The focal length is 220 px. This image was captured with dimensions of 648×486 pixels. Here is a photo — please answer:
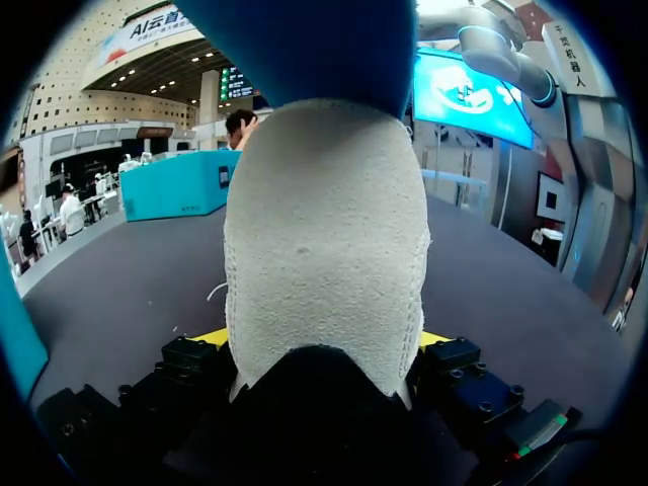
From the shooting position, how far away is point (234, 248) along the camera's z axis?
0.201ft

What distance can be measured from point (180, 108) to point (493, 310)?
8.48 m

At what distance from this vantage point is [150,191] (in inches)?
14.90

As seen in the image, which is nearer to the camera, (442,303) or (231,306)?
(231,306)

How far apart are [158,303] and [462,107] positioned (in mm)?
1770

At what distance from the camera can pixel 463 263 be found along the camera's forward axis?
0.741ft

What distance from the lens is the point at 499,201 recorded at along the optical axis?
1.33 metres

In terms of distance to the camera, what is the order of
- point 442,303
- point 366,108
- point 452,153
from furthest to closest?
point 452,153 > point 442,303 > point 366,108

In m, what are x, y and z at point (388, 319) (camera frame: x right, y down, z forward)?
(0.019, 0.021, 0.057)

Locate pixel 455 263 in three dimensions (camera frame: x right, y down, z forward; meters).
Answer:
(0.164, 0.019, 0.228)

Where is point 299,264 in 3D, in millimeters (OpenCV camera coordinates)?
(-6, 4, 57)

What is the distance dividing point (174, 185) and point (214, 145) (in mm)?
6780

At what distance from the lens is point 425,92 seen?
1.08 metres

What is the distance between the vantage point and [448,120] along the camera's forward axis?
43.47 inches

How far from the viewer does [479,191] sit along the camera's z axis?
6.970 feet

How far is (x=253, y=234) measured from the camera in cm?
5.9

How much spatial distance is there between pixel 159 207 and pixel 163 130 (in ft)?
23.79

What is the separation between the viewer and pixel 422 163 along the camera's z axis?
4.20 m

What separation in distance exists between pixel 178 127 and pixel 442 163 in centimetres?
768.9

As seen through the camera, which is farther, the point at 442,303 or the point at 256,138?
the point at 442,303

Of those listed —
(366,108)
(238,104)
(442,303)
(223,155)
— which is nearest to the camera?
(366,108)

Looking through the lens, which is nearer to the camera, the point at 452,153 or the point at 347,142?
the point at 347,142

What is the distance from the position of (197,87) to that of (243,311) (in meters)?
8.03
